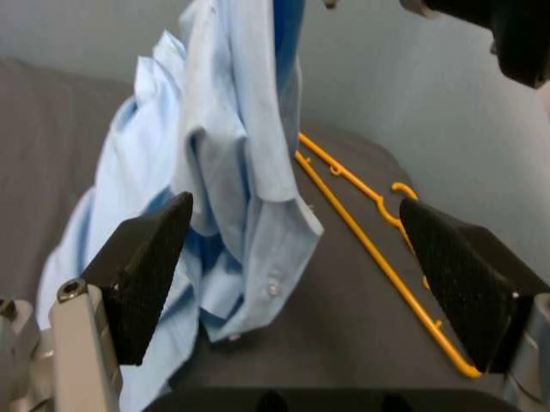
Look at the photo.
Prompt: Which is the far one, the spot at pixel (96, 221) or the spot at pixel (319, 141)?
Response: The spot at pixel (319, 141).

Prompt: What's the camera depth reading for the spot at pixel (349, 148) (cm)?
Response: 63 cm.

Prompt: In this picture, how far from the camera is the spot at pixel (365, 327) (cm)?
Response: 38 cm.

